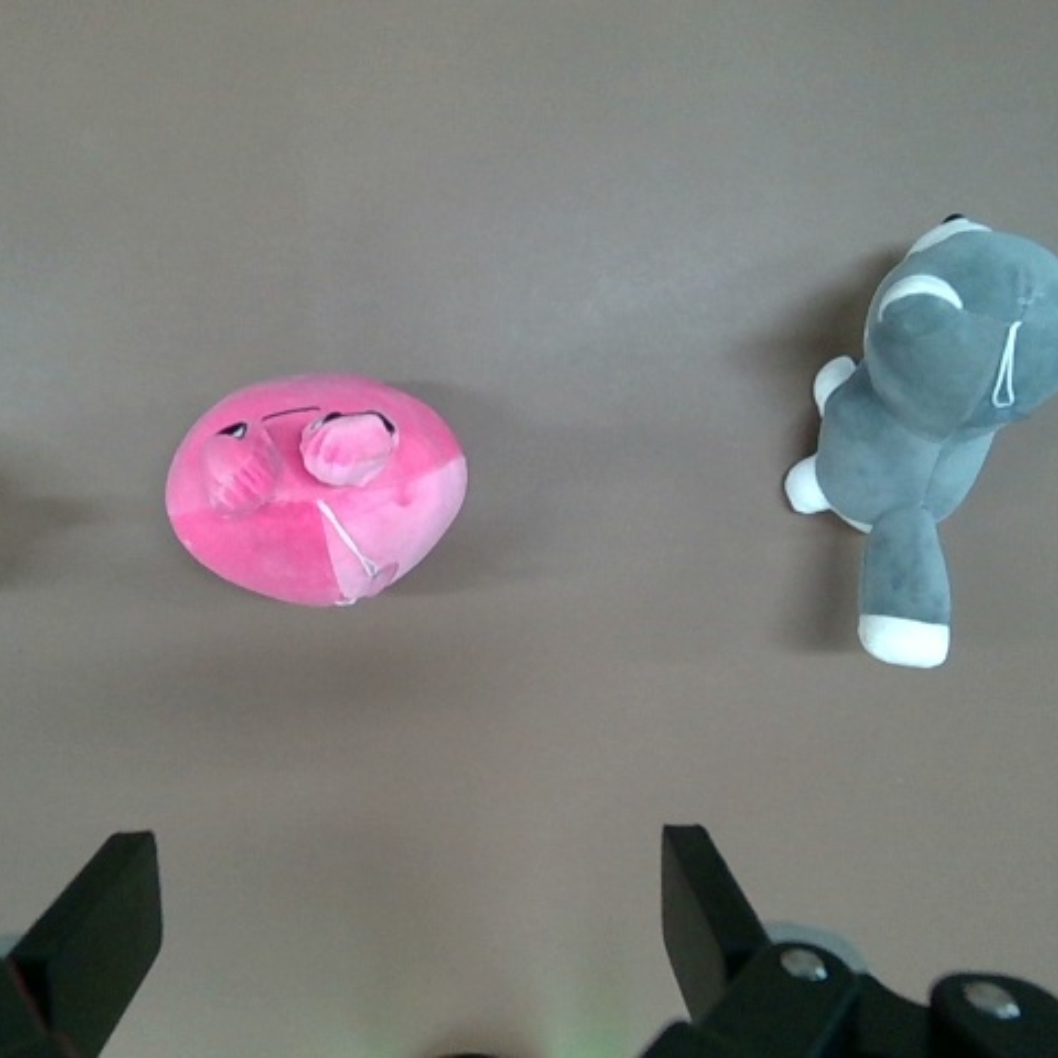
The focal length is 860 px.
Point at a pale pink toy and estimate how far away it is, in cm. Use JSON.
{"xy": [318, 486], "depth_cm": 46.6}
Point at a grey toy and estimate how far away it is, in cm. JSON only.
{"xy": [984, 320], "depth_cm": 45.3}
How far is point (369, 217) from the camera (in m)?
0.601
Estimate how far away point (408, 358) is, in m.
0.615
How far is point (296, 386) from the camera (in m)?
0.515
